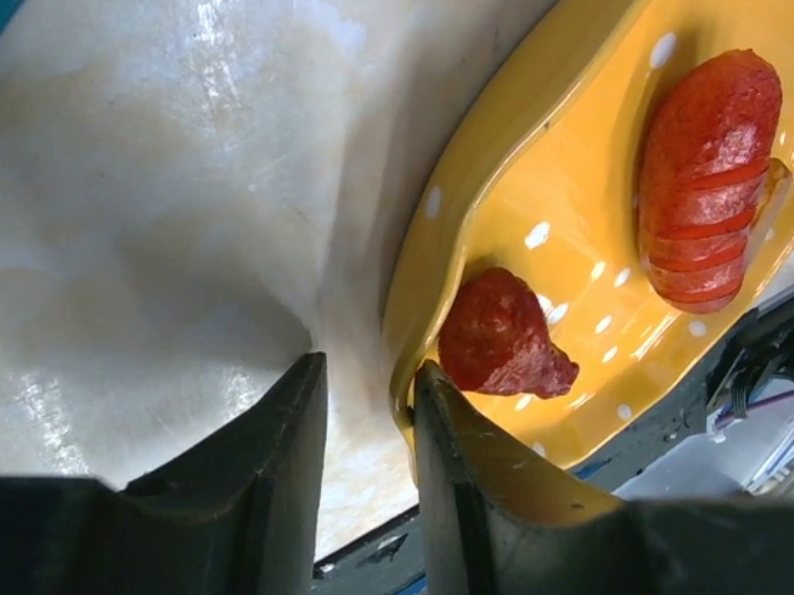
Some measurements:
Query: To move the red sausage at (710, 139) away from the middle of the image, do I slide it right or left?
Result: Right.
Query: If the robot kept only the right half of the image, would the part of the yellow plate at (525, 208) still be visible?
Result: Yes.
